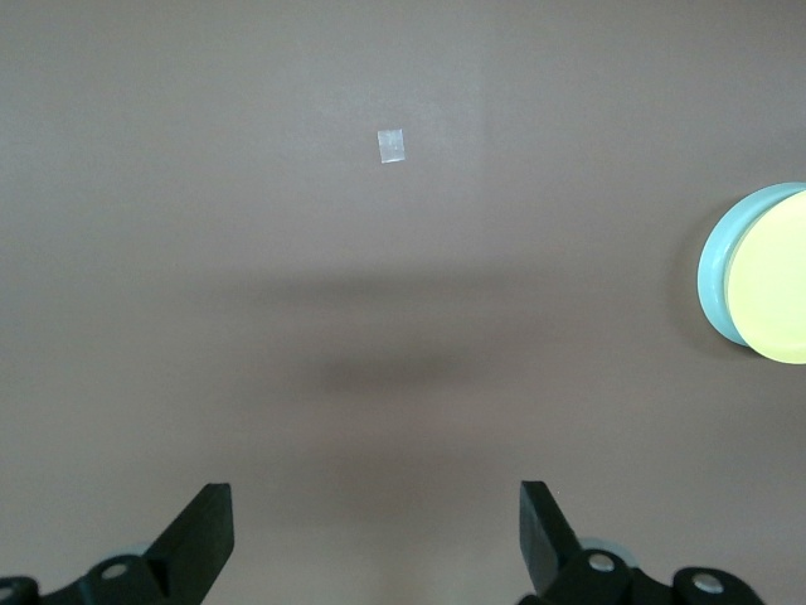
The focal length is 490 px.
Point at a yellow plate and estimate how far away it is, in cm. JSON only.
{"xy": [765, 289], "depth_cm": 49.7}
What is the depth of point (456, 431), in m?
0.556
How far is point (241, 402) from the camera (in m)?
0.541
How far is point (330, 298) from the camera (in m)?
0.518
